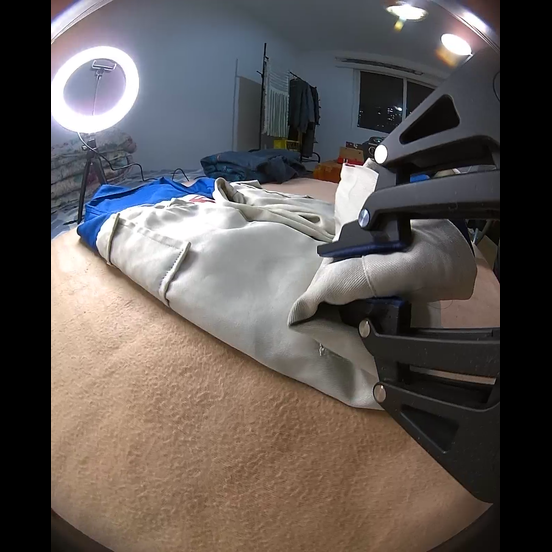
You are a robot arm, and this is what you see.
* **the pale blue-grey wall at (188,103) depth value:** 139 centimeters
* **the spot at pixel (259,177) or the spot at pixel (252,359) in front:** The spot at pixel (252,359)
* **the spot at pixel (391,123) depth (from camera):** 259 centimeters
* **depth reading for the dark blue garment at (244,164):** 51 centimeters
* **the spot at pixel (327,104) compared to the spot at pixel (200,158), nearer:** The spot at pixel (200,158)
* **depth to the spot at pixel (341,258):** 9 centimeters
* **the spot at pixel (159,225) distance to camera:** 18 centimeters
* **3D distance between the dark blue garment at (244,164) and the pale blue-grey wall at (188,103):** 174 centimeters
